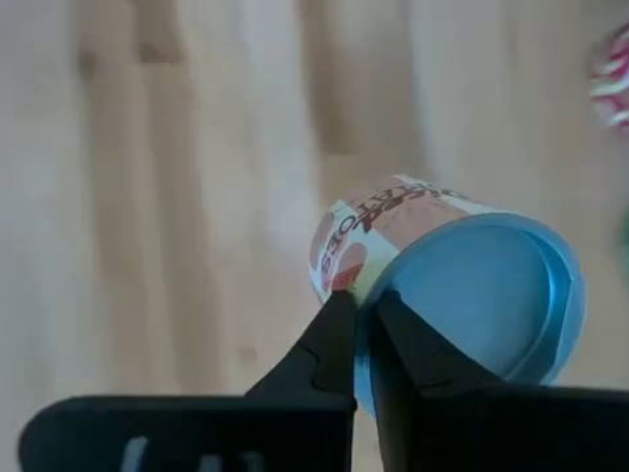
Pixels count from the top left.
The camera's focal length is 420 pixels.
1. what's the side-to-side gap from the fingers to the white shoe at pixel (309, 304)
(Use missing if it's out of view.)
missing
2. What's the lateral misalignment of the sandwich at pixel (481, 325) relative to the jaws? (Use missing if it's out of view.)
missing
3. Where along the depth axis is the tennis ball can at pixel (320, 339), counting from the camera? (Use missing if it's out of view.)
missing
